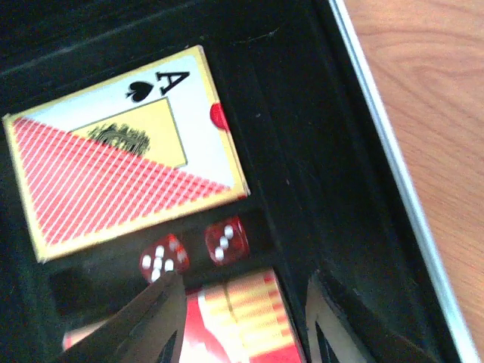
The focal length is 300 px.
Q1. Is the end effector positioned to the right of the case at (331, 209)?
A1. no

Q2. one word, left or right: which side of the red die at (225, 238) is the case at (331, 209) on in the picture?
A2. right

Q3. Hey, if I nudge the gripper 60mm forward, are the fingertips going to end up past the red die?
A3. yes

